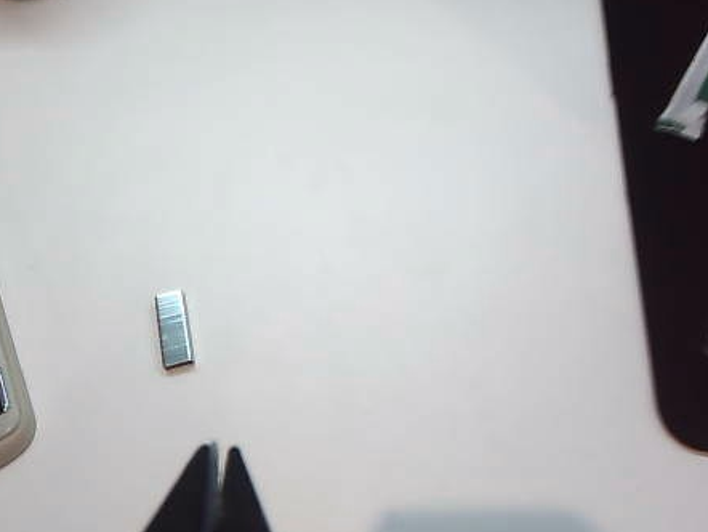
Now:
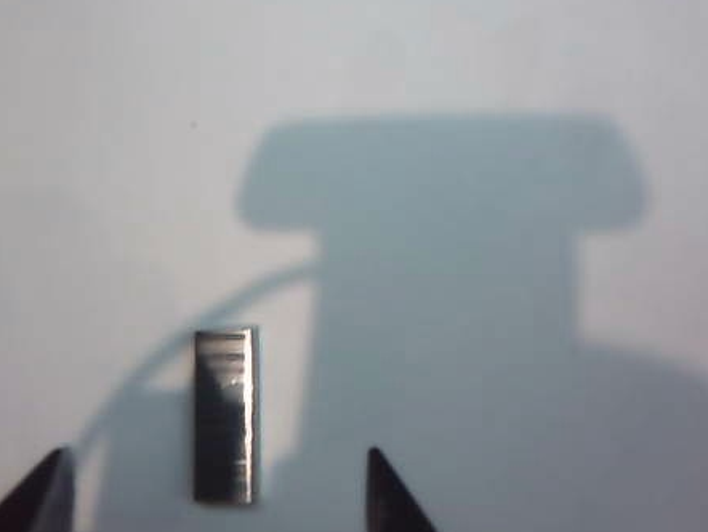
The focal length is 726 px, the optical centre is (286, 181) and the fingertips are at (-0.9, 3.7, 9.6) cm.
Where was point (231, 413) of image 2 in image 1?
[176, 326]
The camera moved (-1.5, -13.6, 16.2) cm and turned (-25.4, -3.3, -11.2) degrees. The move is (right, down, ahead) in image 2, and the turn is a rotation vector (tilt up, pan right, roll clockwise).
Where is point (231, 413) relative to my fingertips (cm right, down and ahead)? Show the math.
Match in image 1: (176, 326)
Lens distortion: small
With the camera's turn undone = (176, 326) rotated by (25.4, 3.3, 11.2) degrees = (223, -20)
Disparity in y = -20 - 413 = -433 px
Pixels from centre = -20 - 181 = -201 px
Depth = (focal length × move down - pixels from centre × move ahead) / disparity = (726 × (-13.6) - (-201) × 16.2) / (-433) = (-9873.6 - (-3256.2)) / (-433) = -6617.4 / (-433) = 15.3 cm
Right of the camera = (x - centre x) × depth / focal length = (231 - 286) × 15.3 / 726 = -1.2 cm
Down from the camera = (y - centre y) × depth / focal length = (413 - 181) × 15.3 / 726 = 4.9 cm
From the fingertips = (right, down, depth) - fingertips = (-1.2, 4.9, 15.3) - (-0.9, 3.7, 9.6) = (-0.3, 1.2, 5.7) cm
Would closing now pinch that exact spot? no
